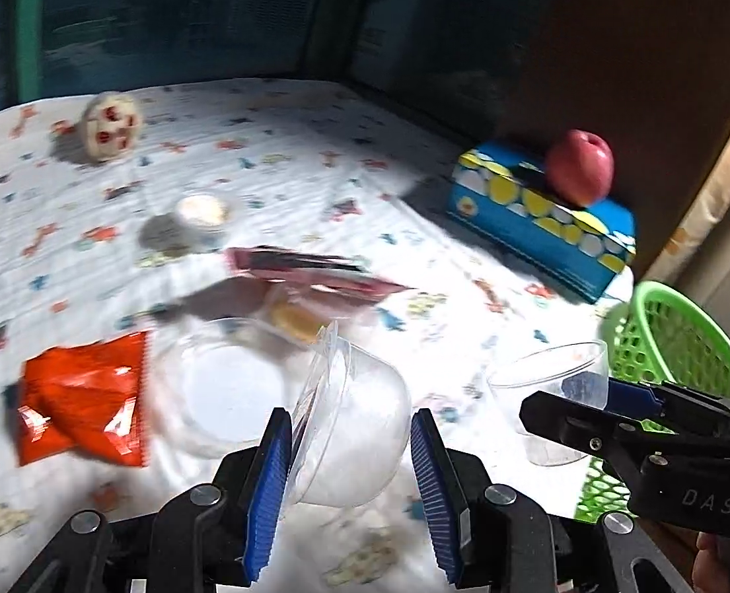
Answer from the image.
- Of the spot at (341, 366) and the spot at (566, 387), which is a longer way from the camera?
A. the spot at (566, 387)
B. the spot at (341, 366)
- A
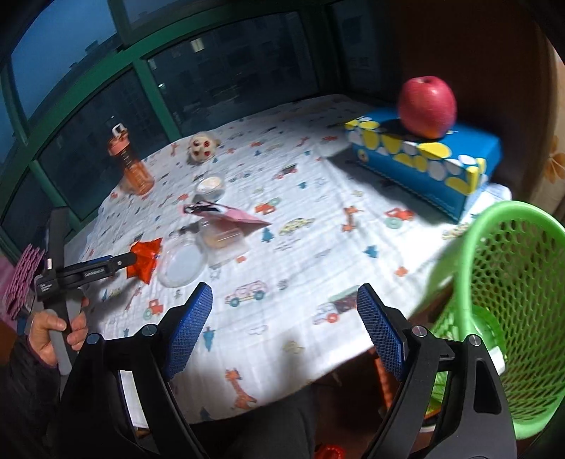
- Of the spot at (362, 153) and the spot at (287, 369), which is a longer way from the camera?
A. the spot at (362, 153)
B. the spot at (287, 369)
- A
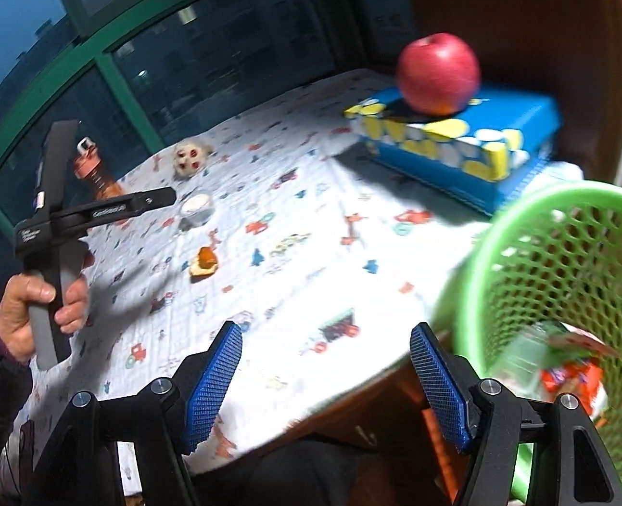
- Of the spot at (287, 316) and the spot at (175, 65), which is a longer way from the camera?
A. the spot at (175, 65)
B. the spot at (287, 316)
- A
